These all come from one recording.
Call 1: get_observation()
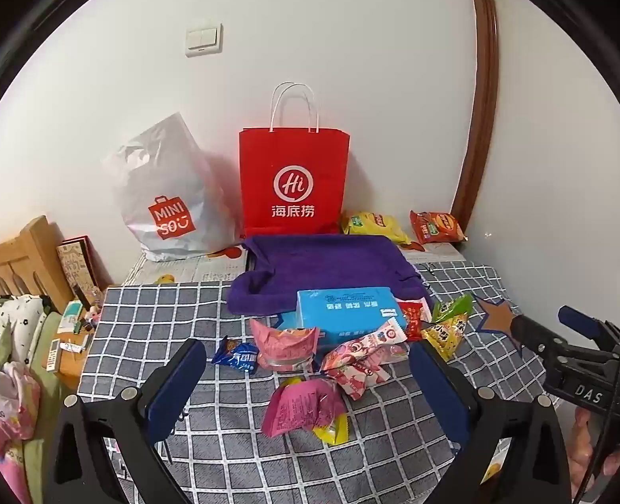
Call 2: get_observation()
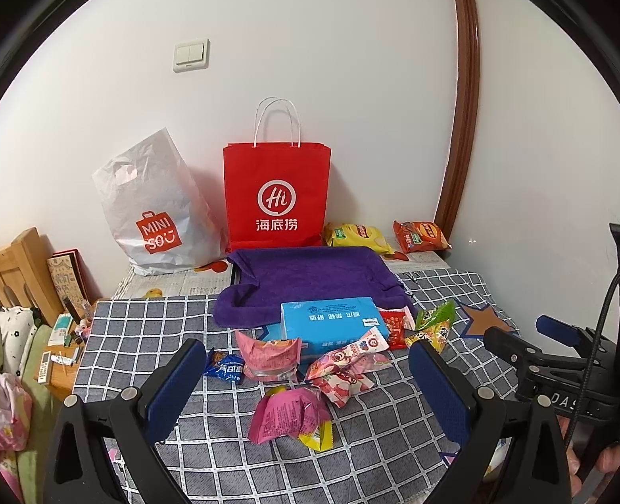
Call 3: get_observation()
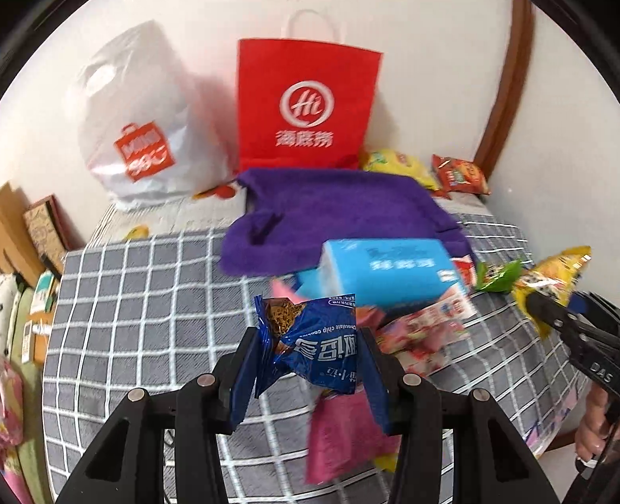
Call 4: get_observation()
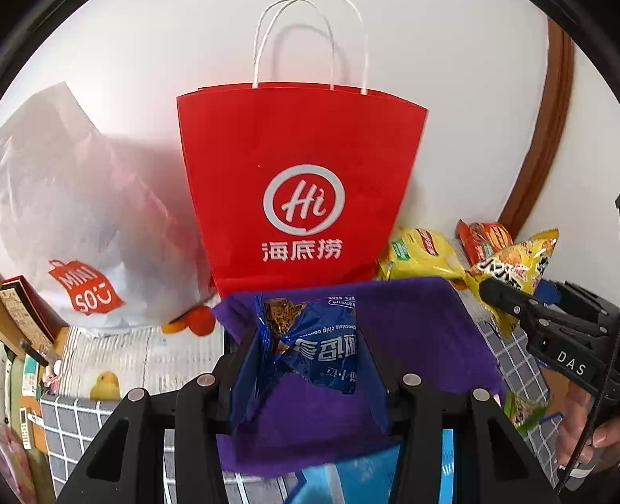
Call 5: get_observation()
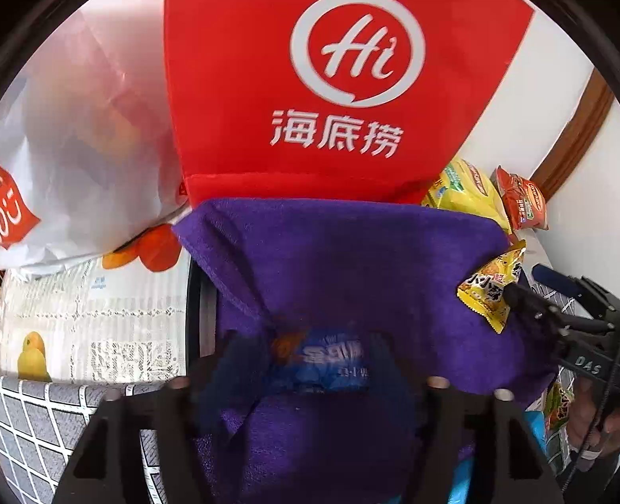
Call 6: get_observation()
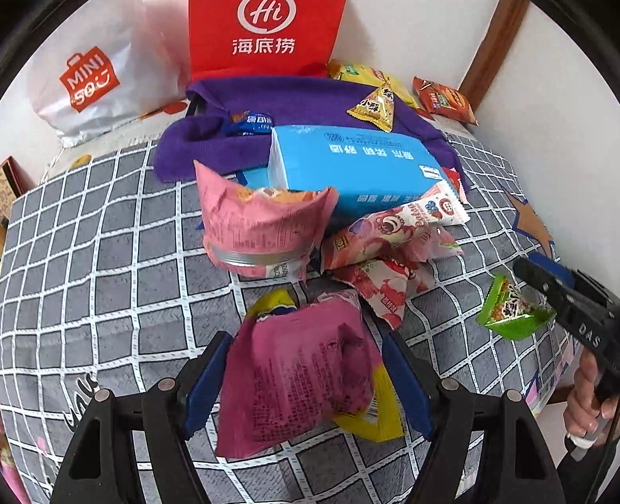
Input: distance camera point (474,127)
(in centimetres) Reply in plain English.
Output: Along the camera's viewing axis, point (474,127) is 54.0cm out.
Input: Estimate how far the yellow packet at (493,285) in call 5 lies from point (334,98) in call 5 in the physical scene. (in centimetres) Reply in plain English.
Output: The direct distance between point (334,98) in call 5 and the yellow packet at (493,285) in call 5 works out to 20.9cm.
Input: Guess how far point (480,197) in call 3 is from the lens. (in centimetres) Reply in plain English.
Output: The camera depth at point (480,197) in call 3 is 65.5cm.
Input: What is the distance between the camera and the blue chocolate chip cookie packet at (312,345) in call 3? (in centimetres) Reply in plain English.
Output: The estimated depth of the blue chocolate chip cookie packet at (312,345) in call 3 from the camera is 10.5cm.
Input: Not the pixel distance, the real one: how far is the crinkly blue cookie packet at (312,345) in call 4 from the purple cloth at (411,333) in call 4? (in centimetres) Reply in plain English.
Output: Measured in 3D, the distance from the crinkly blue cookie packet at (312,345) in call 4 to the purple cloth at (411,333) in call 4 is 25.3cm.
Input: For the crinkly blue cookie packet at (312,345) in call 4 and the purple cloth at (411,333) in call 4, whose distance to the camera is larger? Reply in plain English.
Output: Between the crinkly blue cookie packet at (312,345) in call 4 and the purple cloth at (411,333) in call 4, the one lying at greater depth is the purple cloth.
